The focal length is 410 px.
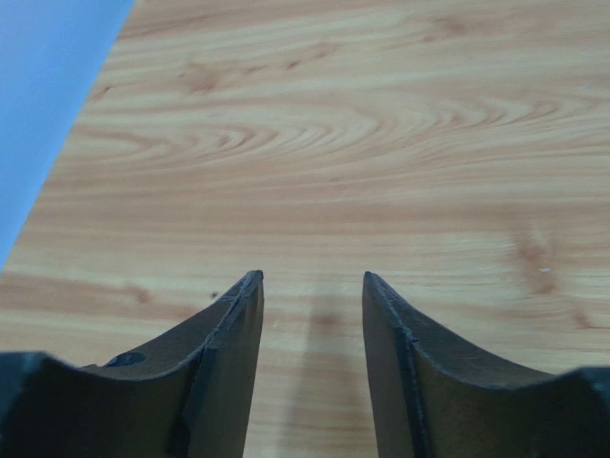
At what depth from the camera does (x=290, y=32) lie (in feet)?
1.057

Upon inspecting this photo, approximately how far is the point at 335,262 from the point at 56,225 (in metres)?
0.197

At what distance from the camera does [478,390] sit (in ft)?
0.135

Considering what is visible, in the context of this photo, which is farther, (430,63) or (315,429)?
(430,63)

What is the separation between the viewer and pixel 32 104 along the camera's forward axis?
13.79 inches

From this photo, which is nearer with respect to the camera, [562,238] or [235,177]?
[562,238]

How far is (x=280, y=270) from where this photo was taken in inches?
8.91

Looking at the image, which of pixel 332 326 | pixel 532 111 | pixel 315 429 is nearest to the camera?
pixel 315 429

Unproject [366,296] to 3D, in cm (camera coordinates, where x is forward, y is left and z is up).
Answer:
(12.7, -1.9, -2.1)

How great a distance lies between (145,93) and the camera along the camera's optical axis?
0.329 meters

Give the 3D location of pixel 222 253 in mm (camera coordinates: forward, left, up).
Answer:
(241, 48, -14)

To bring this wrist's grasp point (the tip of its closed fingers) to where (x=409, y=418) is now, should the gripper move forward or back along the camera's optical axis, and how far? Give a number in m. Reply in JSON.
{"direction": "back", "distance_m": 0.079}

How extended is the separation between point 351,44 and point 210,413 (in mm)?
286

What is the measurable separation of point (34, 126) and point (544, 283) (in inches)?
15.22

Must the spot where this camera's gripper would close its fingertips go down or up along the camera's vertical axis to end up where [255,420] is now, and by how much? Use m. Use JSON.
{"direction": "down", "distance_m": 0.070}

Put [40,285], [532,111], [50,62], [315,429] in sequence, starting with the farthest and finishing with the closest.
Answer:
[50,62]
[40,285]
[532,111]
[315,429]

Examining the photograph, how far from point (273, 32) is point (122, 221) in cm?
18.6

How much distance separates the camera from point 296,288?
21.9 cm

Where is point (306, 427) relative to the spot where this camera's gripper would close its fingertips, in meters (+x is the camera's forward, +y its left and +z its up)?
(0.037, 0.002, -0.070)

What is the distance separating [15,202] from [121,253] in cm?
11.8

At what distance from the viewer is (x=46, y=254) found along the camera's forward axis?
0.898 ft

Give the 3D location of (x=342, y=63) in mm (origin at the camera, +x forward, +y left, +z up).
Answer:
(292, -27, 117)

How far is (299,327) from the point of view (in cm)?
20.9

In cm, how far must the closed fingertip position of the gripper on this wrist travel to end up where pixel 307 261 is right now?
7.6

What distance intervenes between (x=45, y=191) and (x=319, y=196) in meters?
0.207

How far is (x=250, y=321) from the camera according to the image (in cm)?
10.8

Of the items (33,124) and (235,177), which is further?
(33,124)
